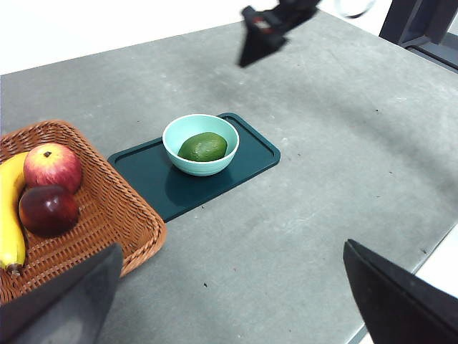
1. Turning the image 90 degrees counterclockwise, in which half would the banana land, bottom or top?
bottom
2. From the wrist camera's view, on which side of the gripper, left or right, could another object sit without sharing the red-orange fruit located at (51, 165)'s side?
right
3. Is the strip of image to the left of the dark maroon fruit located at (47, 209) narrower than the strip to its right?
yes
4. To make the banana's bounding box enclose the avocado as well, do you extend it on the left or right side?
right
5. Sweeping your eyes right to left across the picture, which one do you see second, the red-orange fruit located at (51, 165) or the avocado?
the red-orange fruit
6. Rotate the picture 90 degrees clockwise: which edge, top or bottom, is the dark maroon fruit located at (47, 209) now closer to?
top
